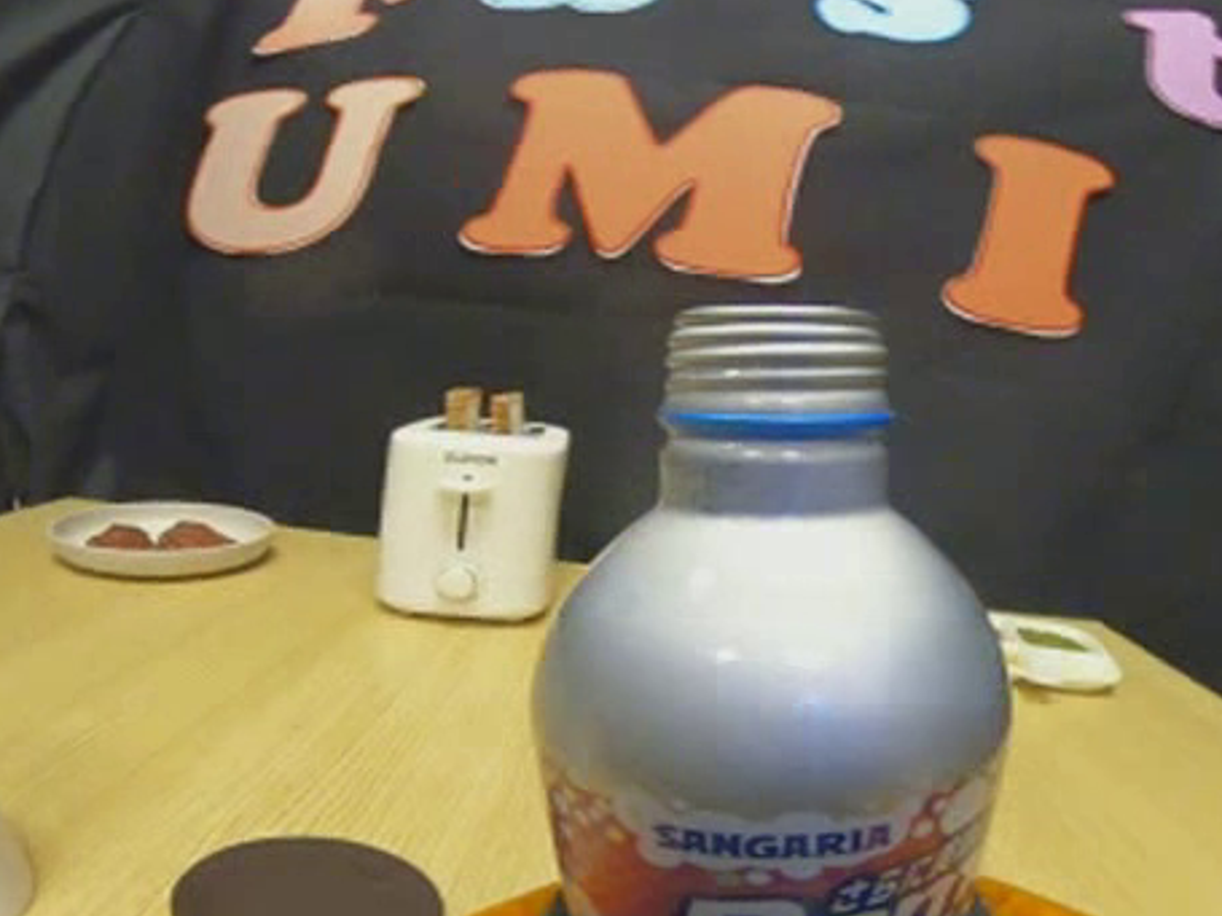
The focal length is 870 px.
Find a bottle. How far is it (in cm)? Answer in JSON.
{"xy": [772, 664], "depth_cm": 10.0}
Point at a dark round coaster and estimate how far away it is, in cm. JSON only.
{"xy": [294, 906], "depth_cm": 27.3}
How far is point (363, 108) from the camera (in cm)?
88.4
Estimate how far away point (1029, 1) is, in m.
0.841
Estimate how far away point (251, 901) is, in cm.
26.8
